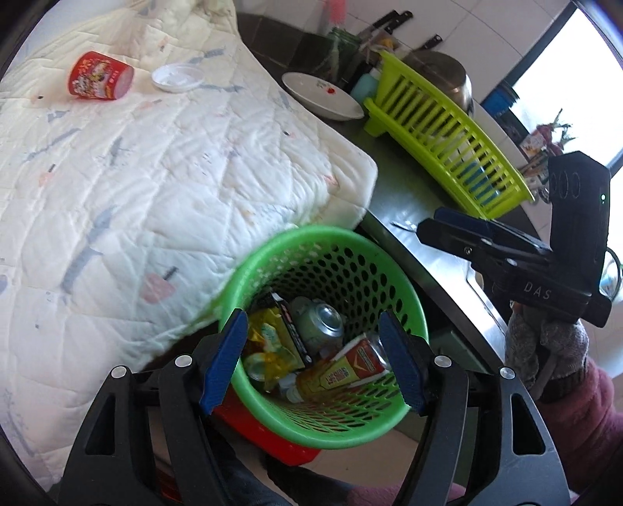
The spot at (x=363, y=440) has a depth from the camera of 0.191 m.
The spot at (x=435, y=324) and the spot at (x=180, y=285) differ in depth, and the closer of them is the spot at (x=180, y=285).
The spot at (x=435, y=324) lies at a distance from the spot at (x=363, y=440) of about 0.257 m.
